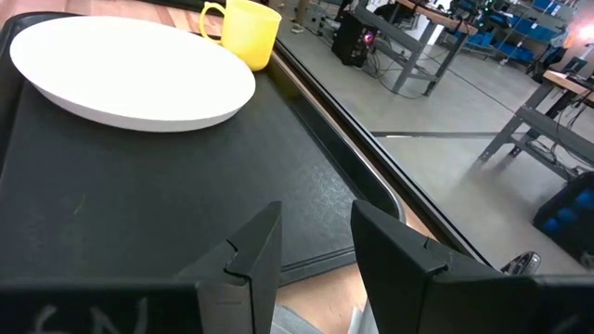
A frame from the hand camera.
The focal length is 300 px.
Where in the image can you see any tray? (186, 194)
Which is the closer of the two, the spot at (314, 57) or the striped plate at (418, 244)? not visible
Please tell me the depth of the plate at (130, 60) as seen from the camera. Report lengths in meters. 0.40
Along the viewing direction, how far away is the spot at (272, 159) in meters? 0.34
